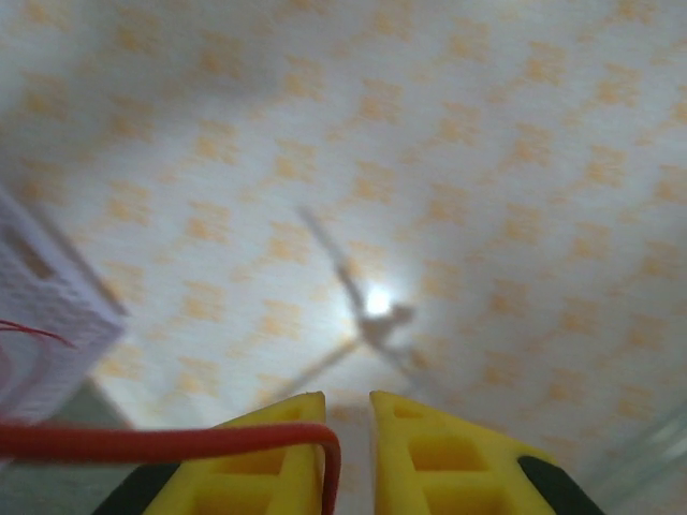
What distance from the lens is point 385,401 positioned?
8.4 centimetres

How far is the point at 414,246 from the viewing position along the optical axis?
1.661 ft

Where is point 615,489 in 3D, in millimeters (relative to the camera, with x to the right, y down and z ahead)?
(341, 300, 529)

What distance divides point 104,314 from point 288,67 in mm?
343

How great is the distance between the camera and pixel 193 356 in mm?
507

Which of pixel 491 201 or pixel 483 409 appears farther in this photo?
pixel 483 409

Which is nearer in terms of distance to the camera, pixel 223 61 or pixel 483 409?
pixel 223 61

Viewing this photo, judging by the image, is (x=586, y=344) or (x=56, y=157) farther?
(x=586, y=344)

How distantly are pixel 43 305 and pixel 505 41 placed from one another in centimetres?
59.1

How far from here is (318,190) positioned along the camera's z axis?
1.613 ft

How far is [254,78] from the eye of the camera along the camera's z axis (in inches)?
18.55

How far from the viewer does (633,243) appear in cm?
52.0

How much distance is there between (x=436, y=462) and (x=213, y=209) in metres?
0.458

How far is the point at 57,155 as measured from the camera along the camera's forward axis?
1.534 feet

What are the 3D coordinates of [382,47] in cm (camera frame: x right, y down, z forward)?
(4.0, -23.4, 47.4)

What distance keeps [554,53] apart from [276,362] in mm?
494

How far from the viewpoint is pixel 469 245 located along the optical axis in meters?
0.509
